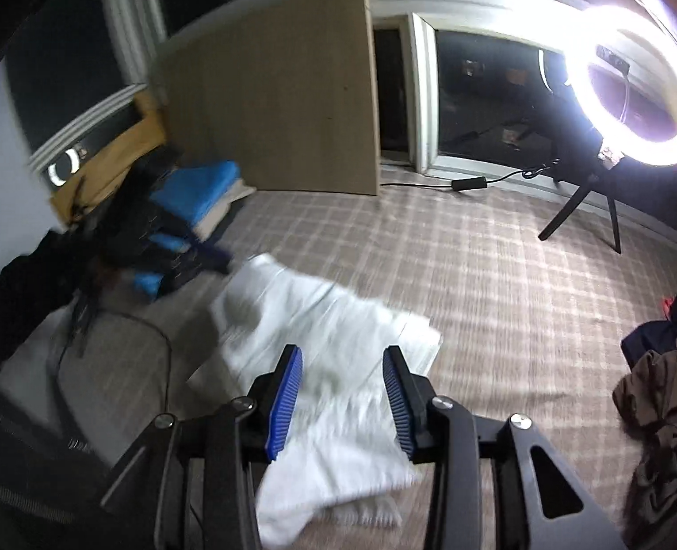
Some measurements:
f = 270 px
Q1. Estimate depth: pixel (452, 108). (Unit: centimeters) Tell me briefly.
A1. The distance from the camera to pixel (452, 108) is 45.7 centimeters.

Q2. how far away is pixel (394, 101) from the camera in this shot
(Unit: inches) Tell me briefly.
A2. From the lens, pixel (394, 101) is about 19.8 inches away.

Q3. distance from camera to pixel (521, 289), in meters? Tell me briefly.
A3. Pixel (521, 289) appears at a camera distance of 0.312 meters.

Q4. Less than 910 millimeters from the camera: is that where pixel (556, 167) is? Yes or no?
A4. yes

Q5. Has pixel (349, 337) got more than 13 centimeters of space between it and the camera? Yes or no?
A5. yes

